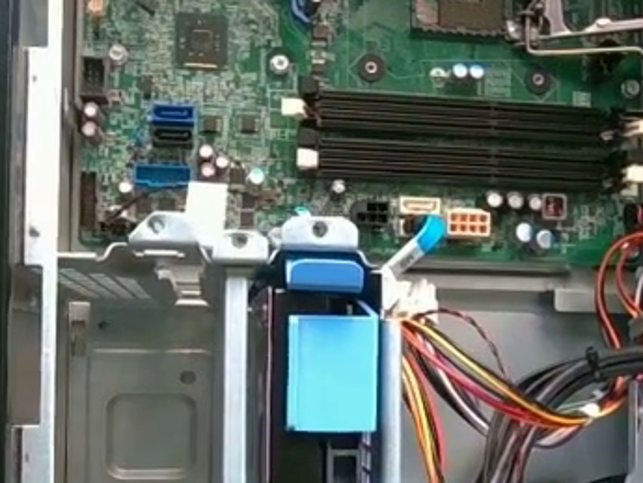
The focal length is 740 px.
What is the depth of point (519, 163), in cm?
31.6
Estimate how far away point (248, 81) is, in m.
0.31
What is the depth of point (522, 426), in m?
0.28
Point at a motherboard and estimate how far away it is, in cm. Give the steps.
Position in the image: (300, 41)
Opposite edges: (81, 71), (642, 71)
Size in the image = 642 − 81 = 561 px
Physical size ≈ 24.4 cm
Distance = focal length × physical size / size in the image = 740 × 24.4 / 561 = 32.2 cm
